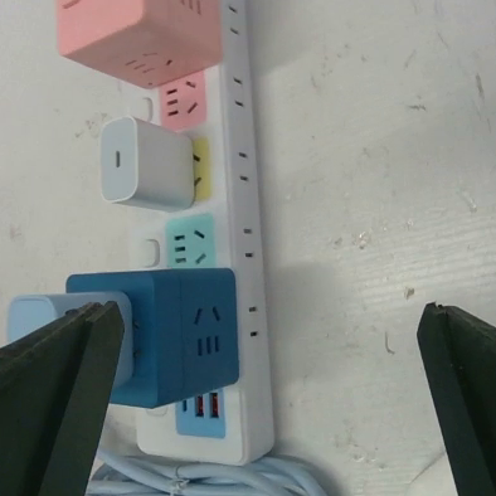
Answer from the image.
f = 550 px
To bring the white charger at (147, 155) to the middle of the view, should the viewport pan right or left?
left
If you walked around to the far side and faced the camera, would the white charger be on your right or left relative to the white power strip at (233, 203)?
right
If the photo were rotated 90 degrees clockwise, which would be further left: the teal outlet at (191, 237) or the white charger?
the teal outlet
